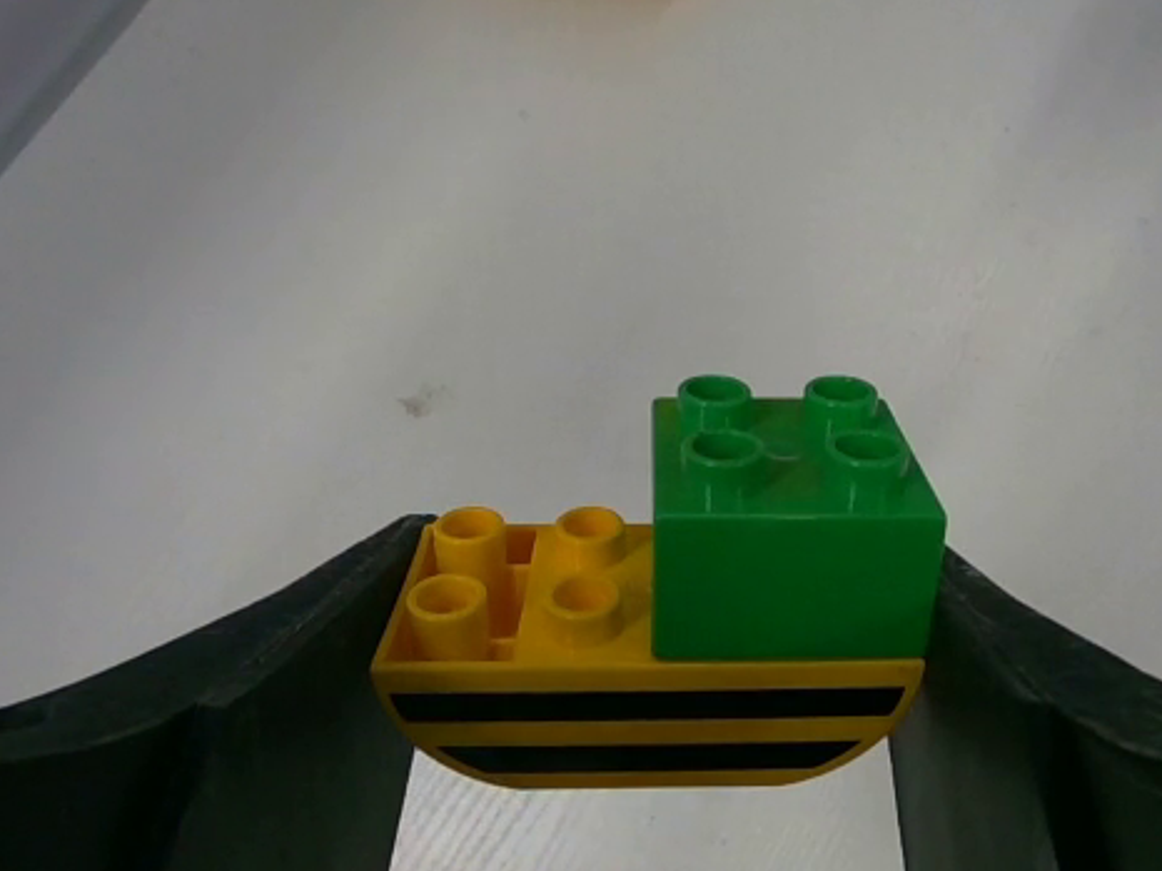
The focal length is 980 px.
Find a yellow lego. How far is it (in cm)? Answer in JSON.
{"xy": [514, 667], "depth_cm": 10.7}
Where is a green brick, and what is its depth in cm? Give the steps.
Position in the image: (799, 515)
Opposite edges: (654, 519), (943, 519)
Size in the image = 943 - 654 = 289 px
Actual size: about 3.1 cm
Depth = focal length * actual size / size in the image = 980 * 3.1 / 289 = 10.5 cm
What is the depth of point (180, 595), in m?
0.40
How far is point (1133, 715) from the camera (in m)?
0.08
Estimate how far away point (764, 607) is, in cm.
10.6
